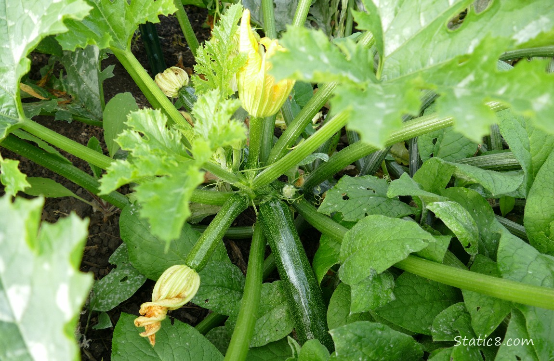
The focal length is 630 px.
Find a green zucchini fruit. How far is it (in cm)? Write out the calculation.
Location: (295, 273)
Edge pixels: (268, 196), (329, 350)
Span in the image = sqrt((329 - 268)**2 + (350 - 196)**2) = 166 px
Physical span ~ 18.7 cm
Distance from the camera = focal length * physical span / span in the image = 630 * 18.7 / 166 = 71.0 cm
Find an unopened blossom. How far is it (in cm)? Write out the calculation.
Location: (257, 74)
Edge pixels: (246, 8), (268, 115)
Span in the image = sqrt((268 - 246)**2 + (115 - 8)**2) = 109 px
Physical span ~ 10.8 cm
Distance from the camera = focal length * physical span / span in the image = 630 * 10.8 / 109 = 62.4 cm
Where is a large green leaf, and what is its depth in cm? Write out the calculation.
Location: (154, 165)
Edge pixels: (138, 111), (176, 238)
Span in the image = sqrt((176 - 138)**2 + (238 - 111)**2) = 133 px
Physical span ~ 11.4 cm
Distance from the camera = focal length * physical span / span in the image = 630 * 11.4 / 133 = 54.0 cm
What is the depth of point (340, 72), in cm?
51.9
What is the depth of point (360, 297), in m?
0.634
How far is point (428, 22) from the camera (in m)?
0.579
